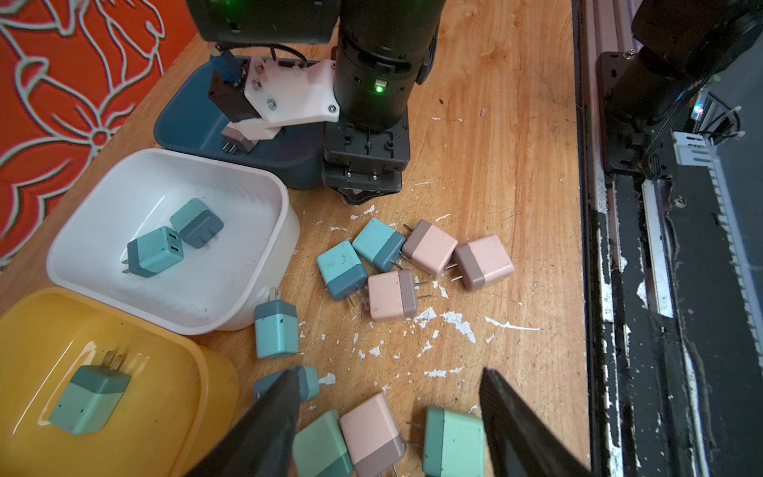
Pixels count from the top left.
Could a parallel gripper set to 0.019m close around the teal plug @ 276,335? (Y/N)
N

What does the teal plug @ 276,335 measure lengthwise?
about 0.06m

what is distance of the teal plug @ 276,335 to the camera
about 0.24m

